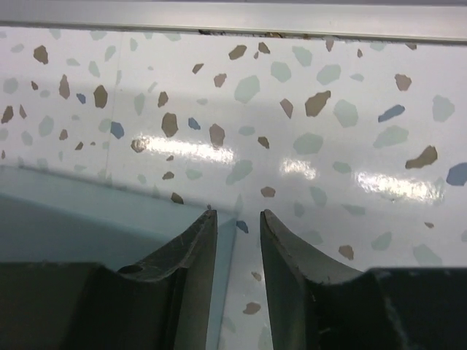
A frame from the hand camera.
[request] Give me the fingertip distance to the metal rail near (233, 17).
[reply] 6.0 inches
